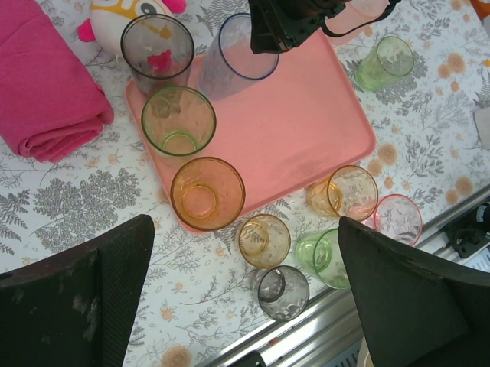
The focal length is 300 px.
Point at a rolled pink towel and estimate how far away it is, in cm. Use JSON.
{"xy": [46, 85], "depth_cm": 37.9}
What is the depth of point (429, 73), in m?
0.61
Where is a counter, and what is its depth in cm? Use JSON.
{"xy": [85, 199], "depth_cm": 43.5}
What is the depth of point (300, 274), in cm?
40.8
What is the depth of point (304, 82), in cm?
53.9
